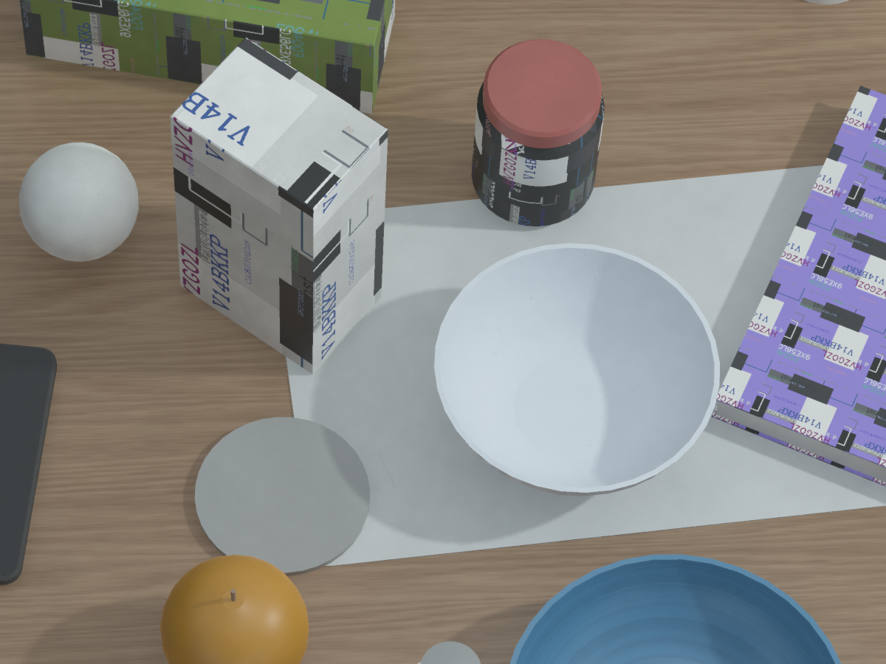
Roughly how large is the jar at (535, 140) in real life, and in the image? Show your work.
Actual size ~ 11.1 cm
Edge pixels: (524, 225), (550, 39)
Size in pixels = sqrt((550 - 524)**2 + (225 - 39)**2) = 188 px
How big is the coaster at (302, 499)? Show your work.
Actual size ~ 9.5 cm
Edge pixels: (201, 466), (365, 520)
Size in pixels = sqrt((365 - 201)**2 + (520 - 466)**2) = 173 px
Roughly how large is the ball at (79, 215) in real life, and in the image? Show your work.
Actual size ~ 6.6 cm
Edge pixels: (79, 142), (79, 261)
Size in pixels = 261 - 142 = 119 px
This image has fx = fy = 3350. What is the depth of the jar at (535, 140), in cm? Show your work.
Depth = focal length * actual size / size in pixels = 3350 * 11.1 / 188 = 197.8 cm
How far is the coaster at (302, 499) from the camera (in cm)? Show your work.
Depth = focal length * actual size / size in pixels = 3350 * 9.5 / 173 = 184.0 cm
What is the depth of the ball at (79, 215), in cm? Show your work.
Depth = focal length * actual size / size in pixels = 3350 * 6.6 / 119 = 185.8 cm
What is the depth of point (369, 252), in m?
1.829
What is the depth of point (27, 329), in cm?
187.3
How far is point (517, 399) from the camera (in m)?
1.857
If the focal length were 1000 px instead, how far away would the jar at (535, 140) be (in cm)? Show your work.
Depth = focal length * actual size / size in pixels = 1000 * 11.1 / 188 = 59.0 cm
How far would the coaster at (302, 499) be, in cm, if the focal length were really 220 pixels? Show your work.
Depth = focal length * actual size / size in pixels = 220 * 9.5 / 173 = 12.1 cm
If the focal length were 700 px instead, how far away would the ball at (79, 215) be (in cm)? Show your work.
Depth = focal length * actual size / size in pixels = 700 * 6.6 / 119 = 38.8 cm
